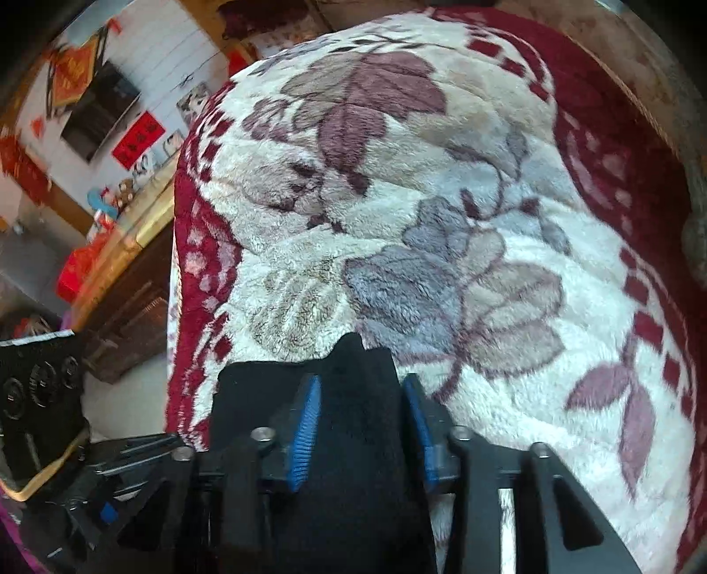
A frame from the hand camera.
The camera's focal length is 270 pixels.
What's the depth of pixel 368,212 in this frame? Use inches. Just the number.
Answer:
7.5
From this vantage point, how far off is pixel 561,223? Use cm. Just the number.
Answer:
14.4
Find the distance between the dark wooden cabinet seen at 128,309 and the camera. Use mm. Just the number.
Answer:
606
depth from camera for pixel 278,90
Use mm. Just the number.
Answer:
192
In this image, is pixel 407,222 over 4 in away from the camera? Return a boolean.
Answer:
True
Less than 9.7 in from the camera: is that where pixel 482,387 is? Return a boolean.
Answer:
True
